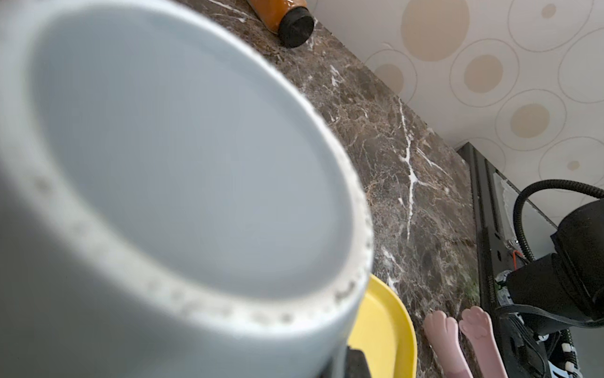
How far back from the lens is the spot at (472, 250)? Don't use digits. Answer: thirty-six centimetres
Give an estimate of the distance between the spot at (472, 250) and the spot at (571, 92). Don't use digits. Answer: thirty-two centimetres
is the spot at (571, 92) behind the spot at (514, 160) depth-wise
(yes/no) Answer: no
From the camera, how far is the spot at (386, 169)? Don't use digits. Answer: thirty-five centimetres
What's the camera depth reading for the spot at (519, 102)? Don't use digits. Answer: forty-nine centimetres
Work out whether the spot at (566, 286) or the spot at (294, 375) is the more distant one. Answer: the spot at (566, 286)
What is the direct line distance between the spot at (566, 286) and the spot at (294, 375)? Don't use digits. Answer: thirty-one centimetres
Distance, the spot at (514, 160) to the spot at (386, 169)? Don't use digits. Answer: thirty-five centimetres
